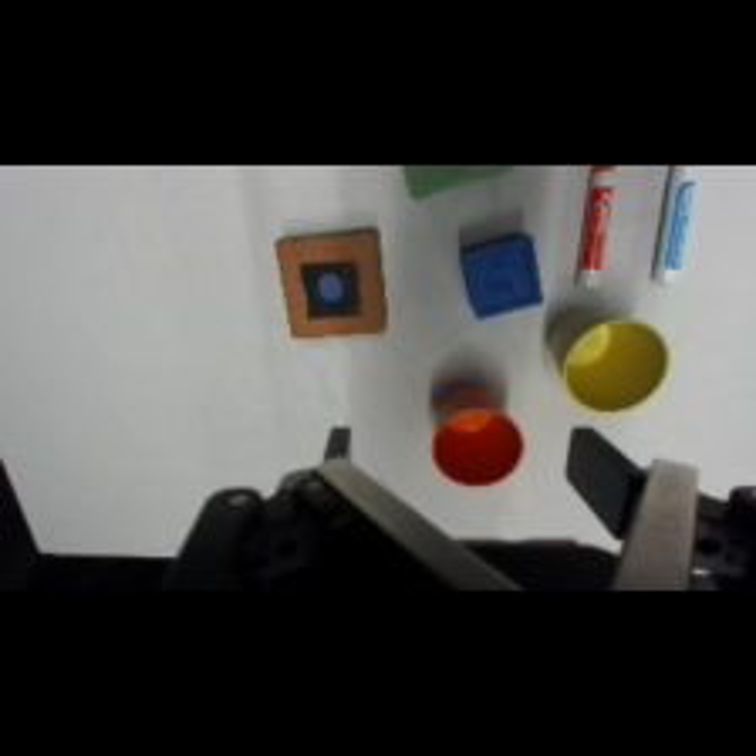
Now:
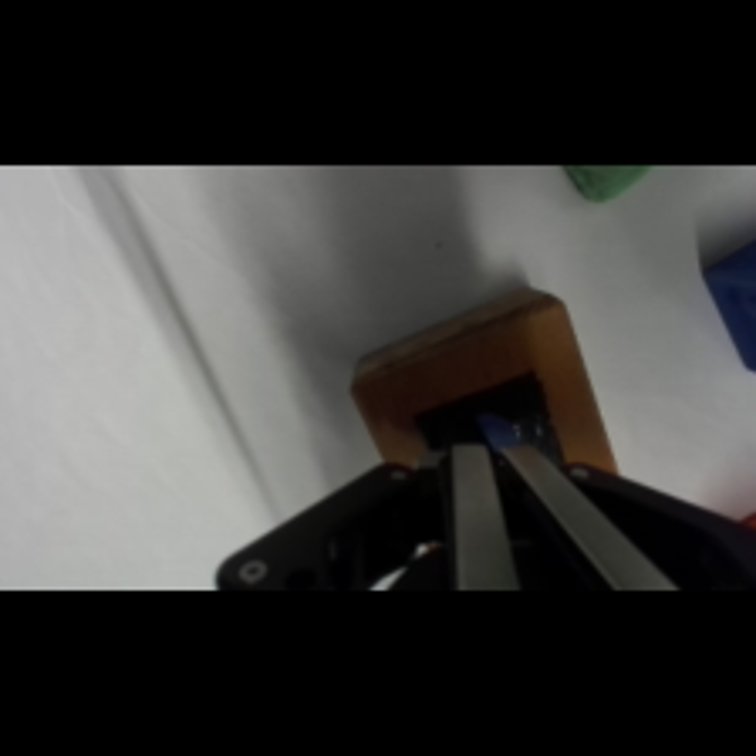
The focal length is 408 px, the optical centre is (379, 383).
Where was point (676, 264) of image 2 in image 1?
[447, 242]
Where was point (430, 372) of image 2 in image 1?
[311, 246]
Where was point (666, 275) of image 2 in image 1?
[441, 245]
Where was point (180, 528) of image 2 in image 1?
[174, 298]
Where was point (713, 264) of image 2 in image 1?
[466, 248]
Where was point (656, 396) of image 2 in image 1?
[425, 305]
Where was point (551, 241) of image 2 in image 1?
[393, 210]
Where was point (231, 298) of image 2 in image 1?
[235, 184]
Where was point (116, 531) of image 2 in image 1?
[139, 289]
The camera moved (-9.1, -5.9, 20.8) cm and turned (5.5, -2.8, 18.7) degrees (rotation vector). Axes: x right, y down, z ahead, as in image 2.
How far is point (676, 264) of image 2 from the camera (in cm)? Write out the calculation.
In image 1: (447, 242)
Lens distortion: small
With the camera's turn undone = (447, 242) rotated by (-5.5, 2.8, -18.7) degrees = (423, 266)
Parallax in x = 423 - 676 = -253 px
Pixels from centre = 423 - 379 = 44 px
Depth = (focal length * move right - pixels from centre * move ahead) / parallax = (408 * (-9.1) - 44 * 20.8) / (-253) = (-3712.8 - 915.2) / (-253) = -4628 / (-253) = 18.3 cm
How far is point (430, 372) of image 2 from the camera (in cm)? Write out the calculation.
In image 1: (311, 246)
Lens distortion: small
With the camera's turn undone = (311, 246) rotated by (-5.5, 2.8, -18.7) degrees = (300, 313)
Parallax in x = 300 - 430 = -130 px
Pixels from centre = 300 - 379 = -79 px
Depth = (focal length * move right - pixels from centre * move ahead) / parallax = (408 * (-9.1) - (-79) * 20.8) / (-130) = (-3712.8 - (-1643.2)) / (-130) = -2069.6 / (-130) = 15.9 cm
